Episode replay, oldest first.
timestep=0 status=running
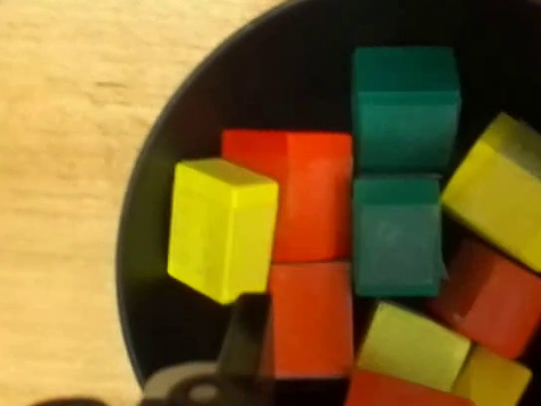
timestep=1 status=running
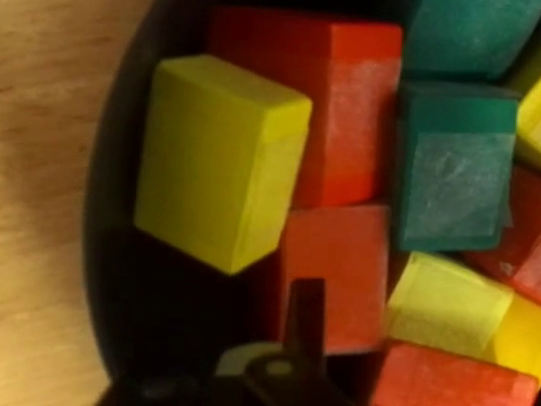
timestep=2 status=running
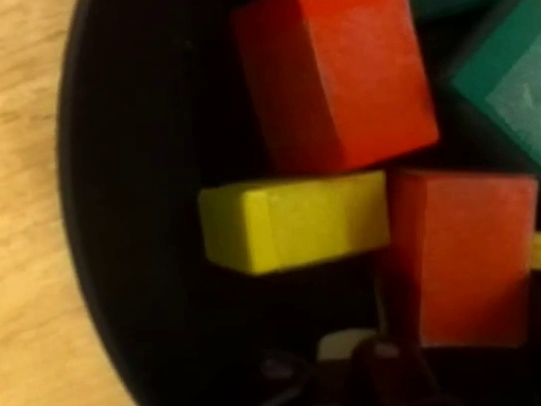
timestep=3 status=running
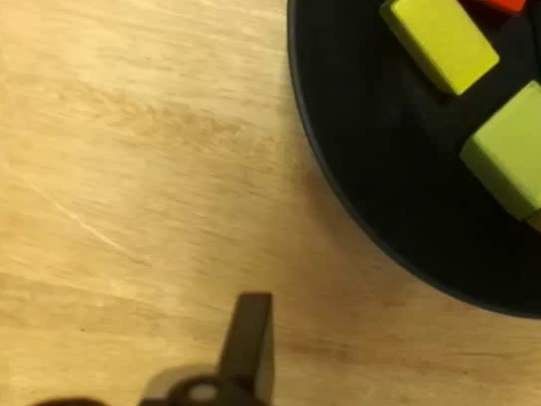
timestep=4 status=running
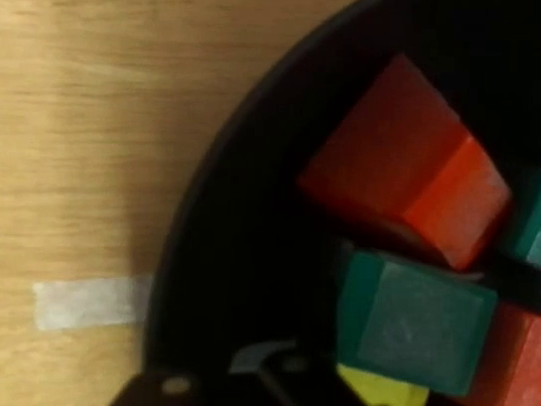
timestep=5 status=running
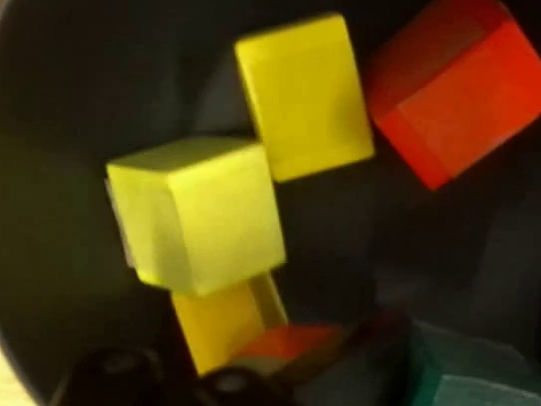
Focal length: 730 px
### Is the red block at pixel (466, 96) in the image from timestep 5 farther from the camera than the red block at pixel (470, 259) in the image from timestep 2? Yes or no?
yes

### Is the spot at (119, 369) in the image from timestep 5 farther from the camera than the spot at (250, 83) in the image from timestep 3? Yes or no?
no

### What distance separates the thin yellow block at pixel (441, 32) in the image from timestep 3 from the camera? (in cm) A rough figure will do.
23

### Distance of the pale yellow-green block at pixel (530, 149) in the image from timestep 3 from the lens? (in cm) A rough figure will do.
24

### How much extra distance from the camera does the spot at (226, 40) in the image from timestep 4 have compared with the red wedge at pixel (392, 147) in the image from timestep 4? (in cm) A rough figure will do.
4

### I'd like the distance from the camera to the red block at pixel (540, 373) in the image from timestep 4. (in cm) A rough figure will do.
16

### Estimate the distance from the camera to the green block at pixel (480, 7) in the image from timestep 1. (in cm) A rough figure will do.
17

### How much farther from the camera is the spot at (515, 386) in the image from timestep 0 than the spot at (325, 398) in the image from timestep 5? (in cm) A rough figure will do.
12

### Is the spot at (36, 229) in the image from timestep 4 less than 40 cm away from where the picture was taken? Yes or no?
yes

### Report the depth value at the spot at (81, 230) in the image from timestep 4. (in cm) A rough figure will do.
20

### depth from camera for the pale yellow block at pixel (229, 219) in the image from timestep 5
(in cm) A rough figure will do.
18

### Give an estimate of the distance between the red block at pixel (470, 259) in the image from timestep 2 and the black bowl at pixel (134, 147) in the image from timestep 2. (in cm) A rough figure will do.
7

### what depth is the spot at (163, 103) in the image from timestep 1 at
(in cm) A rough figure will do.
15

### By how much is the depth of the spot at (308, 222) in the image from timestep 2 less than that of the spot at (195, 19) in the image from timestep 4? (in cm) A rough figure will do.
5

